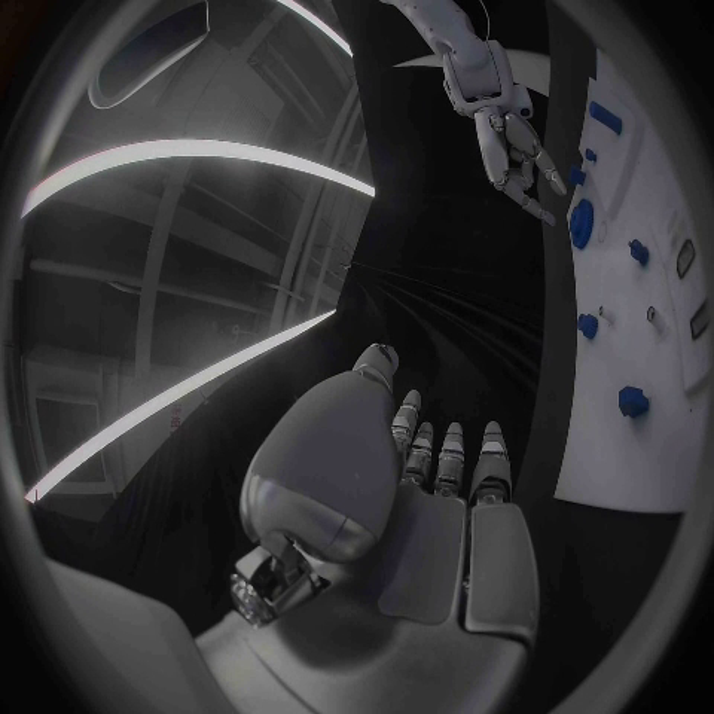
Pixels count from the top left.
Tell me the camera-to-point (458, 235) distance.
It's 1.05 m away.
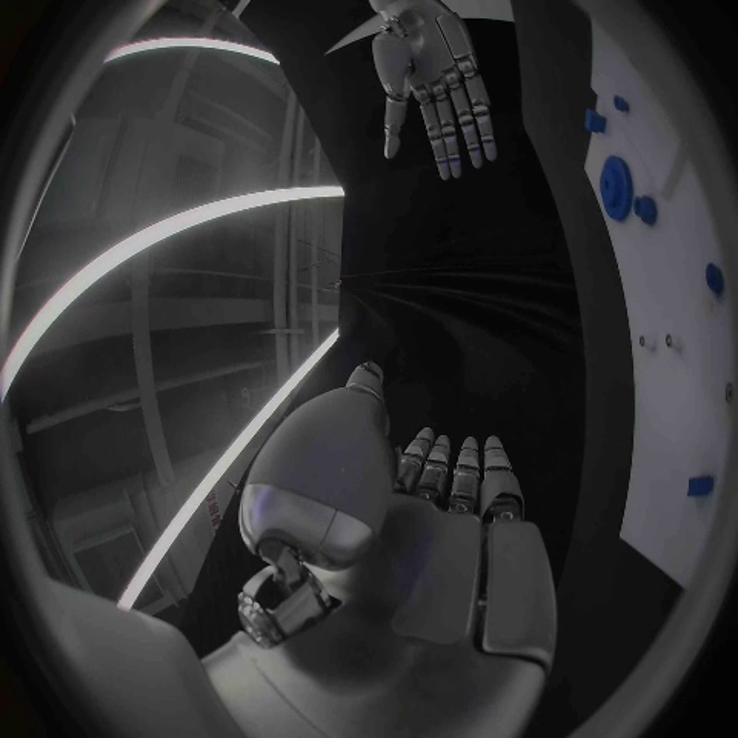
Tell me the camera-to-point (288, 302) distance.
It's 2.47 m away.
